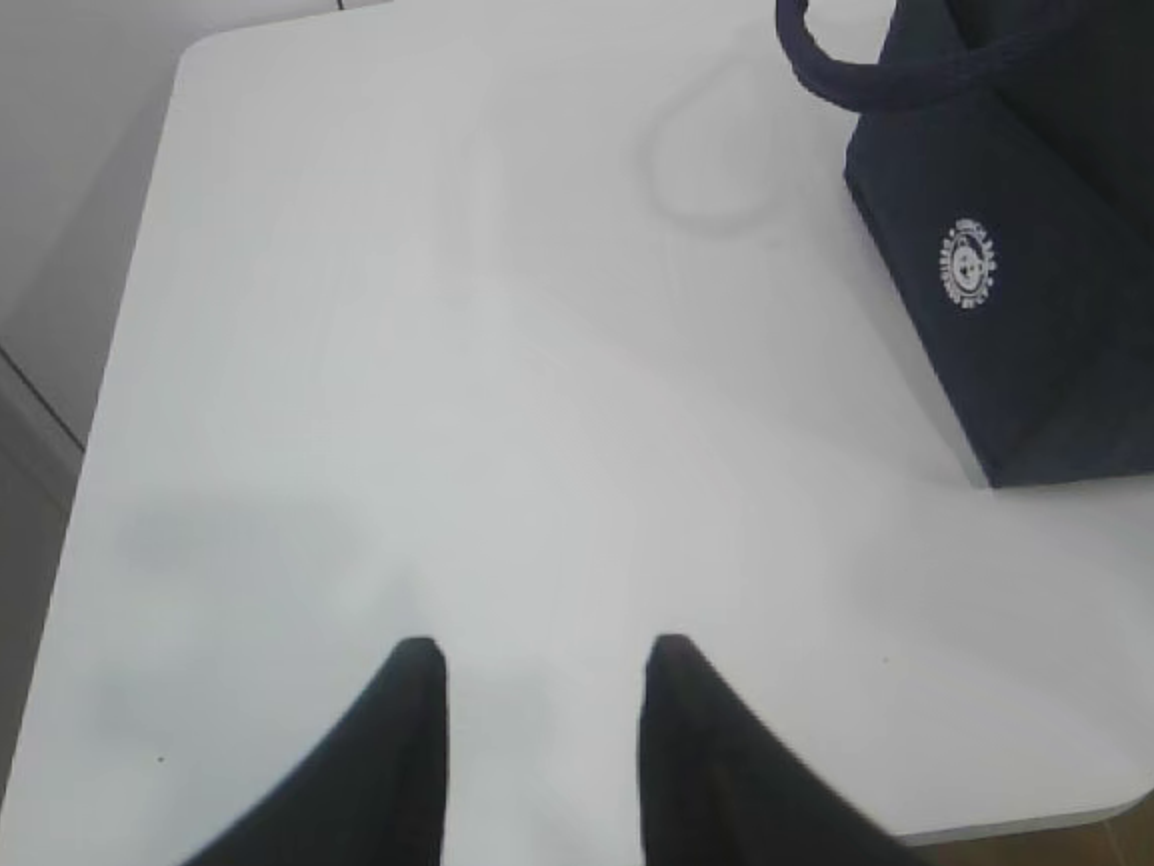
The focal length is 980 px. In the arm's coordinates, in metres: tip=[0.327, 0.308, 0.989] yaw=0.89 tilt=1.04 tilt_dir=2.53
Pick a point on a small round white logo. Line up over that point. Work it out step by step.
Small round white logo: at (967, 263)
Where the gripper would land: below the picture
Gap right in the picture ≈ 0.152 m
Gap up in the picture ≈ 0.251 m
Picture right, in the arm's axes = (cos(yaw), sin(yaw)) = (cos(0.89), sin(0.89)) = (0.629, 0.777)
Picture up, in the arm's axes = (-sin(yaw), cos(yaw)) = (-0.777, 0.629)
Move = gap right · picture right + gap up · picture up = 0.152 · (0.629, 0.777) + 0.251 · (-0.777, 0.629) = (-0.099, 0.276) m
New position = tip + move = (0.327, 0.308) + (-0.099, 0.276) = (0.228, 0.584) m
Distance to move = √((-0.099)² + 0.276²) = 0.293 m
Lined up before moving (within 0.02 m)? 0.293 ≥ 0.02, so no
